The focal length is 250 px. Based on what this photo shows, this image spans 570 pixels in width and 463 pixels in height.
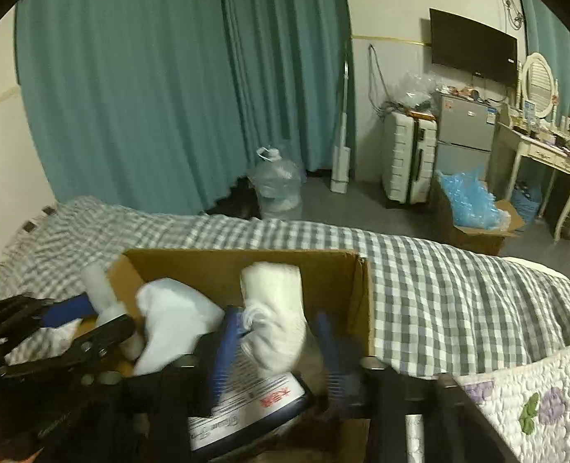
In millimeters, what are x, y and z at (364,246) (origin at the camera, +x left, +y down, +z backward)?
(-100, 19, -312)

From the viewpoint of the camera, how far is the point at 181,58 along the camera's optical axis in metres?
1.135

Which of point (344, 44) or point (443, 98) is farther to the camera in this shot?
point (344, 44)

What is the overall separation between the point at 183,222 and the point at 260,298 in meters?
0.335

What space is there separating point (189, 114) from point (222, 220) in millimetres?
1239

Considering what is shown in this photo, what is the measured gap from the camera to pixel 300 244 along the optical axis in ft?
1.057

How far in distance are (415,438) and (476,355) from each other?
0.107 meters

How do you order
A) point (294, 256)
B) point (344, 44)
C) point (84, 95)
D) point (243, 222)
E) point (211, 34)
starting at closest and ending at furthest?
point (294, 256)
point (243, 222)
point (84, 95)
point (211, 34)
point (344, 44)

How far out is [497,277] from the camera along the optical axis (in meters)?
0.256

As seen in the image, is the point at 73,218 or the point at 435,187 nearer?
the point at 73,218

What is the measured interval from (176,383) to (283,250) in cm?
12.7

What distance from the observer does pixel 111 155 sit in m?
0.883

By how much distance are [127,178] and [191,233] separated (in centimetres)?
87.3

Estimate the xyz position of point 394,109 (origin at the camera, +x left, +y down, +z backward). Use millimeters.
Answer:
(-681, -769, -1361)

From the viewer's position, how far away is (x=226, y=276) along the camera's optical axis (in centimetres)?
20.3

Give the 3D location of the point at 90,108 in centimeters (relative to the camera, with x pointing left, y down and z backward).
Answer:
(77.5, -51.9, -71.6)

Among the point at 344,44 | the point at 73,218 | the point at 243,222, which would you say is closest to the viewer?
the point at 243,222

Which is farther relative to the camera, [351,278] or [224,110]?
[224,110]

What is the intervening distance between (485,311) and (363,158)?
1.779 meters

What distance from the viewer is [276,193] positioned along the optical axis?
1466 mm

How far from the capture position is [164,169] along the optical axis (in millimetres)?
1218

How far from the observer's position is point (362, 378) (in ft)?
0.232

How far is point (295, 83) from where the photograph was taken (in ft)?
5.541
